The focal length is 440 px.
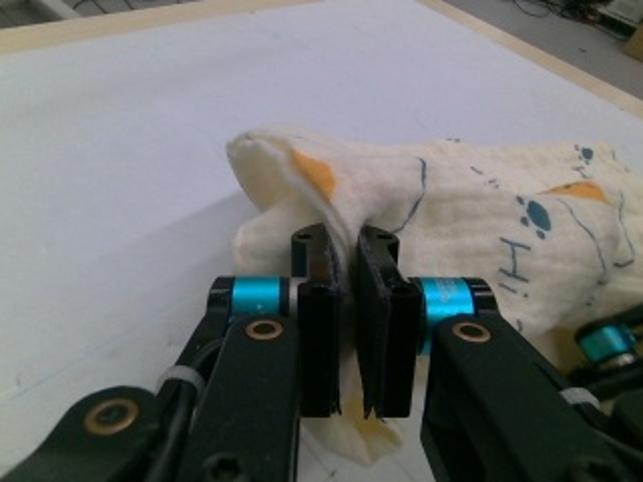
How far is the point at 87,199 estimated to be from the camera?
18.8 cm

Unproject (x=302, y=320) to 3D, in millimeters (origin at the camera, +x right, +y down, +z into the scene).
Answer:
(-4, 14, 79)

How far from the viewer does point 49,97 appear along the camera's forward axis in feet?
0.751

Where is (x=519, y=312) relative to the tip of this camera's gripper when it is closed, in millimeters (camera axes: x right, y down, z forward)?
(64, 17, 38)

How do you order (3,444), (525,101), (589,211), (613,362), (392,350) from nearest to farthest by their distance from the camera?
(392,350), (3,444), (613,362), (589,211), (525,101)

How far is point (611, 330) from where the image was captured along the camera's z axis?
0.156m

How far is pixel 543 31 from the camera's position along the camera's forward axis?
258.3 cm

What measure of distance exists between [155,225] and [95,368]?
6.7 cm

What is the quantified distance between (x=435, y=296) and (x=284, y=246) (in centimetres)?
6.3

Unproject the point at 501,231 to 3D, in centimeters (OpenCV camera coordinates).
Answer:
(6.7, -0.3, 16.6)

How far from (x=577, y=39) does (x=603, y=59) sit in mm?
230

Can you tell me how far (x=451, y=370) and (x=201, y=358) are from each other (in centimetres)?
4.0

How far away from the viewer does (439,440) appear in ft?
0.242

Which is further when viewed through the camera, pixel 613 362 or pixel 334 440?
pixel 613 362

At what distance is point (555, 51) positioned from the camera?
7.889 ft

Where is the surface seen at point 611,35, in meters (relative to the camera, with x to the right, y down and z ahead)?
(1.806, -1.285, 2.802)

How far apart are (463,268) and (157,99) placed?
0.641 feet

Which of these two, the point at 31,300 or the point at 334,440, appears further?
the point at 31,300

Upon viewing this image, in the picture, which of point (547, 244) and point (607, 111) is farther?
point (607, 111)

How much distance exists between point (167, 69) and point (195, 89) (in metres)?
0.027

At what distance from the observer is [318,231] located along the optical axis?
0.113 metres

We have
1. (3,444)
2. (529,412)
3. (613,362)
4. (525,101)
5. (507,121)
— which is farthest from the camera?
(525,101)

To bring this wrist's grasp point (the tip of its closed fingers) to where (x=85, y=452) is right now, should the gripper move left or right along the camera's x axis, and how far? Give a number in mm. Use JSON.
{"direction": "left", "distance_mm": 30}

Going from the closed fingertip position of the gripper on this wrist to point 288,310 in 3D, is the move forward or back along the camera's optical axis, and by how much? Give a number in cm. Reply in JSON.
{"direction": "back", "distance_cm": 3.1}

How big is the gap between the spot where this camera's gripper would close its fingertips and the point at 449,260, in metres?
0.057

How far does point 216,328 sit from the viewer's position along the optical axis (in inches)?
3.09

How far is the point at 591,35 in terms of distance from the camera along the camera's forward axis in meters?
2.721
